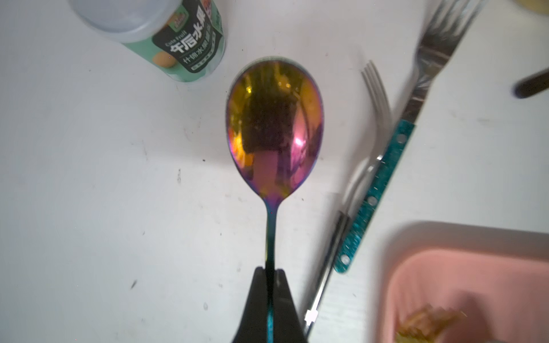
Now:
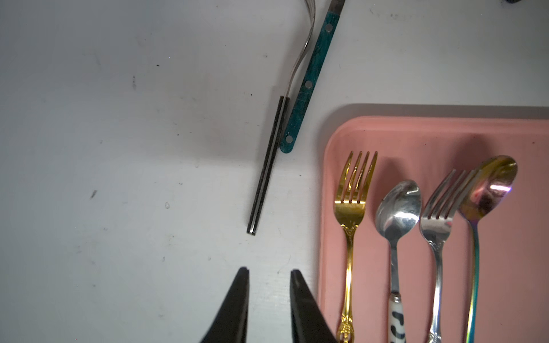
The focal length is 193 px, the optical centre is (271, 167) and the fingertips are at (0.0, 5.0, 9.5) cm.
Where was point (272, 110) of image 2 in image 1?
[327, 221]
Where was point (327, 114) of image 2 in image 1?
[392, 230]
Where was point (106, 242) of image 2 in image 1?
[143, 334]
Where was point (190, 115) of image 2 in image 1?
[235, 215]
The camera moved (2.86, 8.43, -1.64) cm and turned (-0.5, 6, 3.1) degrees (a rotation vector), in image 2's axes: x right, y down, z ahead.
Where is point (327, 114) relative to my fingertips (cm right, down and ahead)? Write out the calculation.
Match in image 1: (392, 230)
Lens distortion: small
With the camera's turn undone = (392, 230) rotated by (0.5, -6, -3.1) degrees = (368, 219)
Disparity in y = 219 - 114 = 105 px
Pixels from centre = 219 - 167 = 52 px
Depth = (focal length * move down - pixels from centre * move ahead) / disparity = (193 * 8.43 - 52 * (-1.64)) / 105 = (1626.99 - (-85.28)) / 105 = 1712.27 / 105 = 16.3 cm
Right of the camera ≈ 4.8 cm
Down from the camera ≈ -4.3 cm
From the fingertips = (right, down, depth) - fingertips = (4.8, -4.3, 16.3) - (0.0, 5.0, 9.5) = (4.8, -9.3, 6.8) cm
Between the fingers? no
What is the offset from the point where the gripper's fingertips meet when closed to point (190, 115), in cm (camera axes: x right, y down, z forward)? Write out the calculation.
Match in image 1: (235, 215)
Lens distortion: small
With the camera's turn undone = (235, 215) rotated by (0.5, -6, -3.1) degrees = (216, 217)
Disparity in y = 217 - 115 = 102 px
Pixels from centre = 217 - 167 = 50 px
Depth = (focal length * move down - pixels from centre * move ahead) / disparity = (193 * 8.43 - 50 * (-1.64)) / 102 = (1626.99 - (-82)) / 102 = 1708.99 / 102 = 16.8 cm
Right of the camera ≈ -7.1 cm
Down from the camera ≈ -4.3 cm
From the fingertips = (right, down, depth) - fingertips = (-7.1, -4.3, 16.8) - (0.0, 5.0, 9.5) = (-7.1, -9.3, 7.3) cm
Between the fingers? no
